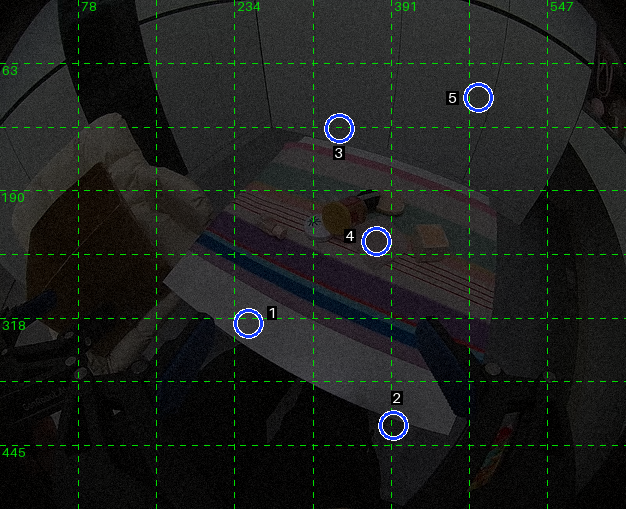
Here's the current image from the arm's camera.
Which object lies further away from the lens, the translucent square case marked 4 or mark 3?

mark 3

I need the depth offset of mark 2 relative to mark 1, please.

26.2 cm

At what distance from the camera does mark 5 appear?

73.3 cm

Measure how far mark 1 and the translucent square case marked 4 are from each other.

24.6 cm

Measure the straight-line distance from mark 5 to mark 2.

135.5 cm

